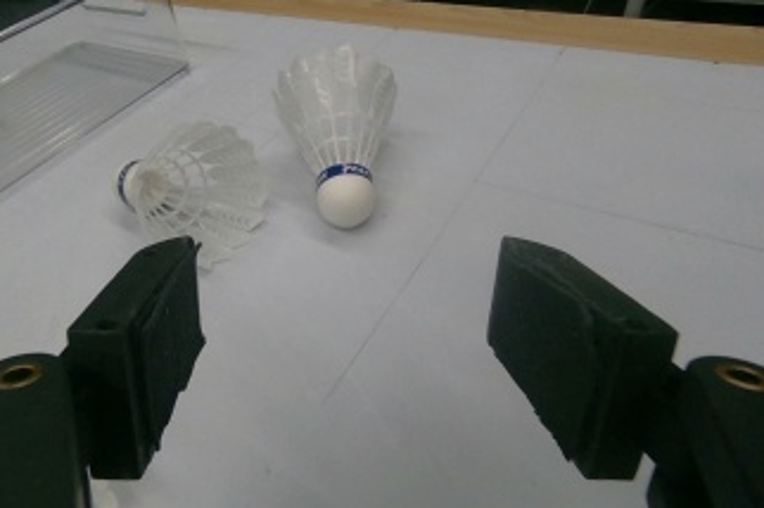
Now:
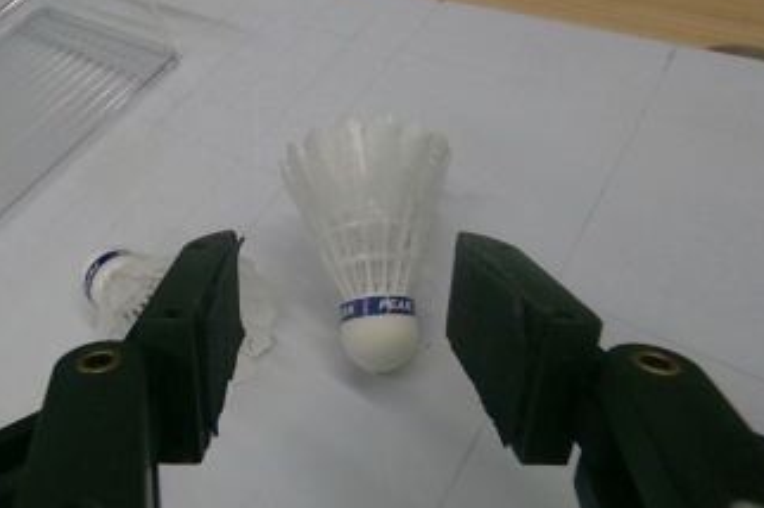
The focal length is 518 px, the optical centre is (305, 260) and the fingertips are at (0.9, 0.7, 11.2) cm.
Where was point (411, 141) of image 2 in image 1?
[366, 65]
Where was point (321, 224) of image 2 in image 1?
[302, 123]
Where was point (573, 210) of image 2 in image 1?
[491, 136]
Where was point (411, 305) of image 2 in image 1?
[369, 173]
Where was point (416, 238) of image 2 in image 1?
[372, 133]
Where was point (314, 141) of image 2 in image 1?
[298, 64]
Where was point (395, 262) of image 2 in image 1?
[357, 142]
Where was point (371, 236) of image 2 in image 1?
[338, 123]
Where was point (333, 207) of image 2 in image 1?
[311, 107]
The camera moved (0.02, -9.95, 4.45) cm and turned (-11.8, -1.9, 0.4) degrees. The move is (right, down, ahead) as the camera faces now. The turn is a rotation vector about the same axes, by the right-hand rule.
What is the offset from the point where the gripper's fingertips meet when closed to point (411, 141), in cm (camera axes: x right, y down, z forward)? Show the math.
Match in image 1: (366, 65)
Lens distortion: small
Corrected for the turn = (366, 65) rotated by (11.8, 1.9, -0.4) degrees = (389, -71)
Parallax in y = -71 - 141 = -212 px
Pixels from centre = -71 - 260 = -331 px
Depth = (focal length * move down - pixels from centre * move ahead) / parallax = (518 * (-9.95) - (-331) * 4.45) / (-212) = (-5154.1 - (-1472.95)) / (-212) = -3681.15 / (-212) = 17.4 cm
Right of the camera = (x - centre x) * depth / focal length = (411 - 305) * 17.4 / 518 = 3.6 cm
Down from the camera = (y - centre y) * depth / focal length = (141 - 260) * 17.4 / 518 = -4.0 cm
Offset = (right, down, depth) - fingertips = (3.6, -4.0, 17.4) - (0.9, 0.7, 11.2) = (2.7, -4.7, 6.2) cm
Would closing now pinch that exact spot? no
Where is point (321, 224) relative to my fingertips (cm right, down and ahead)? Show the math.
Match in image 1: (302, 123)
Lens distortion: small
Corrected for the turn = (302, 123) rotated by (11.8, 1.9, -0.4) degrees = (318, 0)
Parallax in y = 0 - 224 = -224 px
Pixels from centre = 0 - 260 = -260 px
Depth = (focal length * move down - pixels from centre * move ahead) / parallax = (518 * (-9.95) - (-260) * 4.45) / (-224) = (-5154.1 - (-1157)) / (-224) = -3997.1 / (-224) = 17.8 cm
Right of the camera = (x - centre x) * depth / focal length = (321 - 305) * 17.8 / 518 = 0.5 cm
Down from the camera = (y - centre y) * depth / focal length = (224 - 260) * 17.8 / 518 = -1.2 cm
Offset = (right, down, depth) - fingertips = (0.5, -1.2, 17.8) - (0.9, 0.7, 11.2) = (-0.4, -1.9, 6.6) cm
Would closing now pinch that exact spot? no
